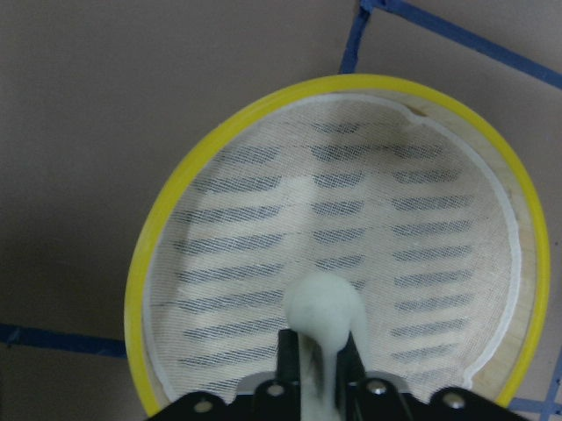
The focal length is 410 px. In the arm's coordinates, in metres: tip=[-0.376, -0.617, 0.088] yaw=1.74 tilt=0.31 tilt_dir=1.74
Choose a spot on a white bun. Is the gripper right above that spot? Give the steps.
White bun: pixel (323, 308)
Where the gripper would land: (314, 357)
Gap right in the image ~ 0.006 m
Gap up in the image ~ 0.018 m
Image right, in the arm's axes = (cos(yaw), sin(yaw)) = (cos(1.74), sin(1.74)) = (-0.168, 0.986)
Image up, in the arm's axes = (-sin(yaw), cos(yaw)) = (-0.986, -0.168)
Move = gap right * image right + gap up * image up = 0.006 * (-0.168, 0.986) + 0.018 * (-0.986, -0.168) = (-0.019, 0.003) m
New position = tip + move = (-0.376, -0.617) + (-0.019, 0.003) = (-0.395, -0.614) m
Distance to move = sqrt((-0.019)**2 + 0.003**2) = 0.019 m
Lined up (within 0.02 m)? 0.019 < 0.02, so yes
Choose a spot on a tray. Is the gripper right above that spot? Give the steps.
Tray: pixel (394, 218)
Where the gripper would land: (314, 357)
Gap right in the image ~ 0.072 m
Gap up in the image ~ 0.045 m
Image right, in the arm's axes = (cos(yaw), sin(yaw)) = (cos(1.74), sin(1.74)) = (-0.168, 0.986)
Image up, in the arm's axes = (-sin(yaw), cos(yaw)) = (-0.986, -0.168)
Move = gap right * image right + gap up * image up = 0.072 * (-0.168, 0.986) + 0.045 * (-0.986, -0.168) = (-0.056, 0.063) m
New position = tip + move = (-0.376, -0.617) + (-0.056, 0.063) = (-0.432, -0.554) m
Distance to move = sqrt((-0.056)**2 + 0.063**2) = 0.084 m
Lined up (within 0.02 m)? 0.084 >= 0.02, so no
